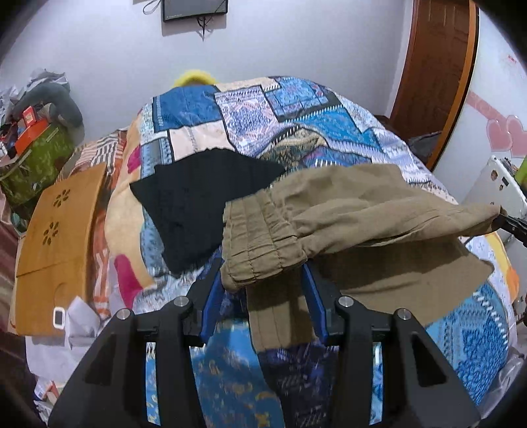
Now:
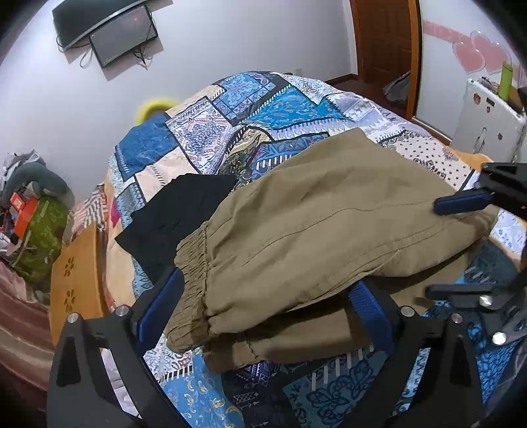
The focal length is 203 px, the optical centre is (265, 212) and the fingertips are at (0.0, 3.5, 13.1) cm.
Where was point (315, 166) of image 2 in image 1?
[369, 177]
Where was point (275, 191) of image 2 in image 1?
[340, 181]
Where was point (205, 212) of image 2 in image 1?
[241, 190]
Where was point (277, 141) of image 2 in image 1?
[332, 149]
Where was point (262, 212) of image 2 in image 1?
[326, 192]
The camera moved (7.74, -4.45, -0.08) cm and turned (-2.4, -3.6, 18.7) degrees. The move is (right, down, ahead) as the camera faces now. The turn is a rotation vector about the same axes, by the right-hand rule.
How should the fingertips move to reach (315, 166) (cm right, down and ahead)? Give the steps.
Same point in image 1: (369, 177)
Lens distortion: too large to triangulate
Estimated depth ≈ 23.0 cm
Right of the camera ≈ 5.9 cm
Down from the camera ≈ -5.4 cm
From the fingertips = (right, down, depth) - fingertips = (5.9, -5.4, 23.0) - (0.0, 3.5, 13.1) = (5.9, -8.9, 9.9) cm
Between the fingers? no
